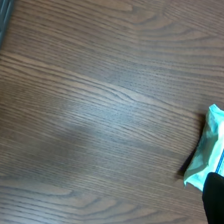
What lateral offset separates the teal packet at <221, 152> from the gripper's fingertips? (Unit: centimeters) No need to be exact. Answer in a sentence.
The off-center distance of the teal packet at <221, 152> from the gripper centerline is 18 centimeters to the right.
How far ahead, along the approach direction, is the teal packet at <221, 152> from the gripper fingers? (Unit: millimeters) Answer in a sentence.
Only counting the approach direction, the teal packet at <221, 152> is forward of the fingertip plane by 160 millimeters.
